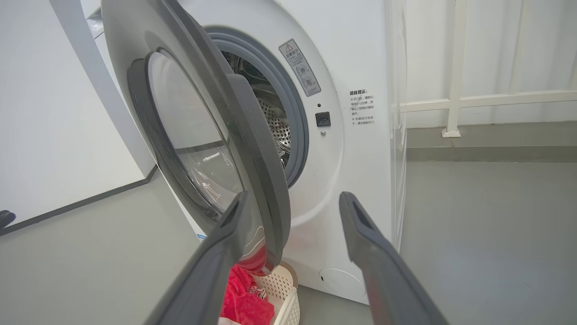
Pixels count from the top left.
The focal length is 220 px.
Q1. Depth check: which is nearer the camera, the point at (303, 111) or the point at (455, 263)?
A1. The point at (303, 111).

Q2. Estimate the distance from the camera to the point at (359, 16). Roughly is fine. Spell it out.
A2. Twenty-four centimetres.

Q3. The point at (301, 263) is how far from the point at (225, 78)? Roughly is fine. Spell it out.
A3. Forty-five centimetres.

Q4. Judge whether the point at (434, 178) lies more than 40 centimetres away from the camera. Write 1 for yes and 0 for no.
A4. 1

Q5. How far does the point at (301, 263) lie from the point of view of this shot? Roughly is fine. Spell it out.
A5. Fifty centimetres.

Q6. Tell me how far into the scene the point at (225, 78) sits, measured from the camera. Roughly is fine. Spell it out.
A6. Sixteen centimetres.

